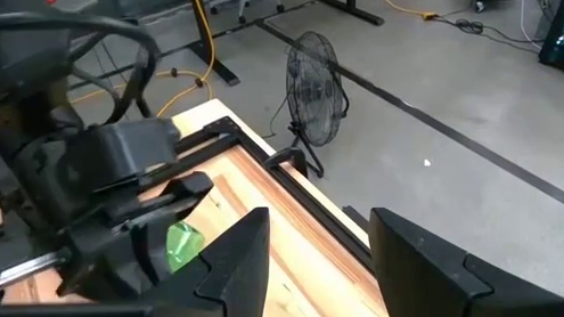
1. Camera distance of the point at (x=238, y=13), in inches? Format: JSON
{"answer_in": 136.2}
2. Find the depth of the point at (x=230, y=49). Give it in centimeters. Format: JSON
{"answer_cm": 297.8}
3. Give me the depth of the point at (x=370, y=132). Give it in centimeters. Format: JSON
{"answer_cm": 209.4}
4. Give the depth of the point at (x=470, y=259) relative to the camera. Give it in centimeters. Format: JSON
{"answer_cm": 7.1}
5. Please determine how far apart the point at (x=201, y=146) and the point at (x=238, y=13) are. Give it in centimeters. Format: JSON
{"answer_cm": 301.5}
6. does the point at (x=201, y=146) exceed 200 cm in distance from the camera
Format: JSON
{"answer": false}
